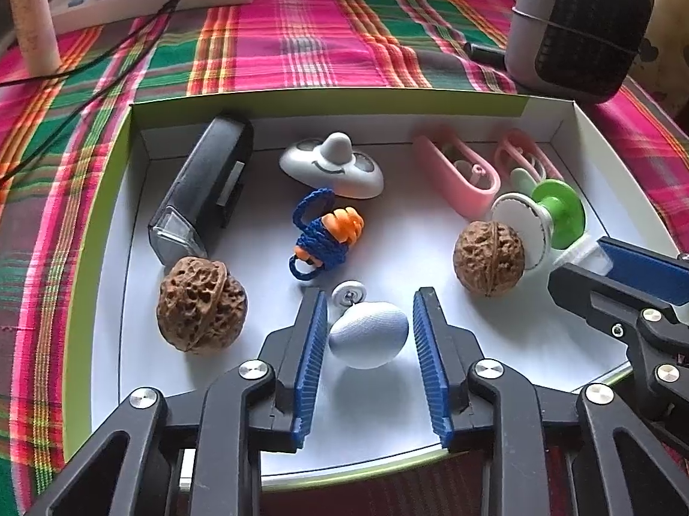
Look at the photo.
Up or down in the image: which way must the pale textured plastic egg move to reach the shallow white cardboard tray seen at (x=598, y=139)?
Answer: up
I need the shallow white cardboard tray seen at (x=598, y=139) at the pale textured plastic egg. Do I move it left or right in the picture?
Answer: left
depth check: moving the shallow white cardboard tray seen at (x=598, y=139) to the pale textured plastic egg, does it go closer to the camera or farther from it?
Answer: closer
